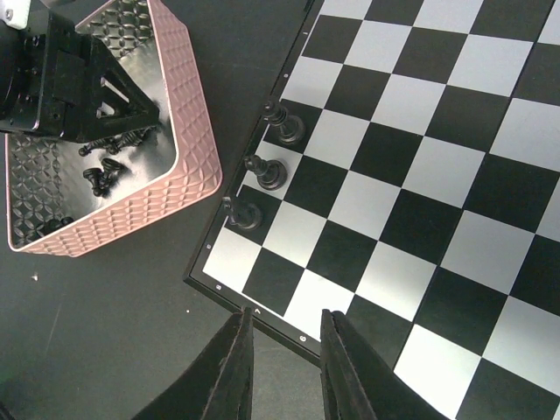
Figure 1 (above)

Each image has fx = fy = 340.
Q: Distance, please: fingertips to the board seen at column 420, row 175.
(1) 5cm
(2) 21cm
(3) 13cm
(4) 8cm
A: 3
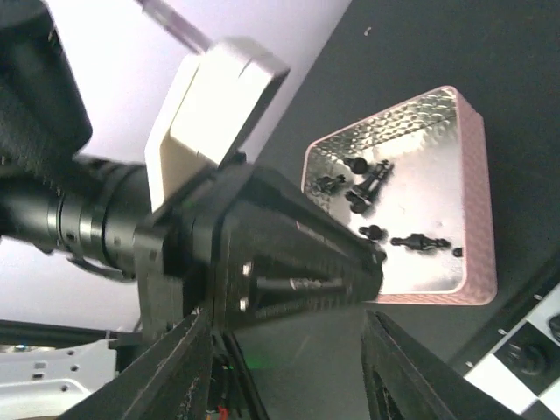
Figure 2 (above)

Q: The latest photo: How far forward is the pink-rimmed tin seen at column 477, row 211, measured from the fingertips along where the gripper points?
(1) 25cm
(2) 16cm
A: 2
